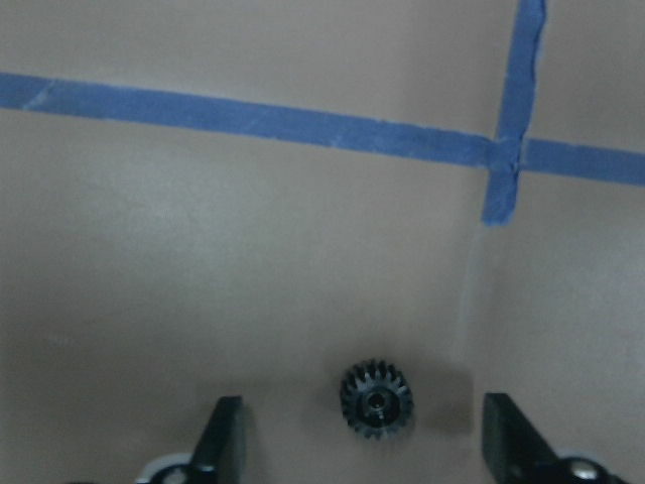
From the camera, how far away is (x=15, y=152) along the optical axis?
138 mm

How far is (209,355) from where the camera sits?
14.7 cm

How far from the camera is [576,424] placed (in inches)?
6.07

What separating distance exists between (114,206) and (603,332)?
15.8 cm

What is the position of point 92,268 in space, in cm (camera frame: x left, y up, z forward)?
(7.1, -0.8, 14.3)

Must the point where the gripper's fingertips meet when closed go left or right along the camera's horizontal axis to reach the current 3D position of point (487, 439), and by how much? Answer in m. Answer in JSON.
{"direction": "right", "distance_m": 0.038}

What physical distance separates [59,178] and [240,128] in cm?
5.6

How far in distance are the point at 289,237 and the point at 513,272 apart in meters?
0.071

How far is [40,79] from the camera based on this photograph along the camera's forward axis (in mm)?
135

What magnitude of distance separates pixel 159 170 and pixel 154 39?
0.123ft

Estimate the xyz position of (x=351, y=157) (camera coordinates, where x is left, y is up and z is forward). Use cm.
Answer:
(-0.8, 2.6, 14.1)

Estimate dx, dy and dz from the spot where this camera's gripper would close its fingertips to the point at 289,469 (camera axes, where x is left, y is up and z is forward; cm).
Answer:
(2.4, -1.6, -0.7)

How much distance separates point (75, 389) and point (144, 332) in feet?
0.096

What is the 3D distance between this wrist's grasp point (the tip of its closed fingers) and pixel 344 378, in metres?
0.019

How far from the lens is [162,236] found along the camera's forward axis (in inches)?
5.60

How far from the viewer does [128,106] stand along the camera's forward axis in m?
0.137

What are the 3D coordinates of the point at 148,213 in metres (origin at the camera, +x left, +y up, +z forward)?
(0.053, 0.009, 0.141)

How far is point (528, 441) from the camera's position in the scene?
0.119 meters

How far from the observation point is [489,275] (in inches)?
5.78

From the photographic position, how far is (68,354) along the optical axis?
0.146 metres

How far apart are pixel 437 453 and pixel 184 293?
0.319ft
